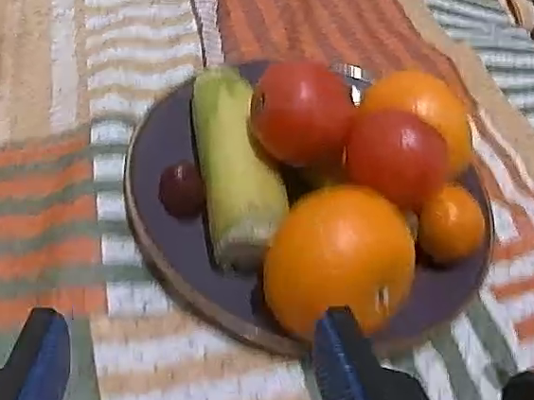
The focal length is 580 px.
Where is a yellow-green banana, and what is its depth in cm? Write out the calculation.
Position in the image: (237, 169)
Endpoints: (200, 174), (270, 164)
Size in pixels = sqrt((270 - 200)^2 + (174 - 164)^2) = 71 px
Physical size: about 3.3 cm
Depth = focal length * physical size / size in pixels = 580 * 3.3 / 71 = 27.0 cm
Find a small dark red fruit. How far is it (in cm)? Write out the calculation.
Position in the image: (182, 188)
Endpoints: (181, 160), (181, 218)
Size in pixels = 218 - 160 = 58 px
Physical size: about 2.8 cm
Depth = focal length * physical size / size in pixels = 580 * 2.8 / 58 = 28.0 cm
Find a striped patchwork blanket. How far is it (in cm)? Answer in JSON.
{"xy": [5, 94], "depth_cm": 33.9}
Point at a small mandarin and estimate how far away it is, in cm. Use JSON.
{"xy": [452, 223], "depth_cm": 26.1}
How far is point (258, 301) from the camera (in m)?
0.251
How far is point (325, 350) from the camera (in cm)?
10.9
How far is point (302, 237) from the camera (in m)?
0.215
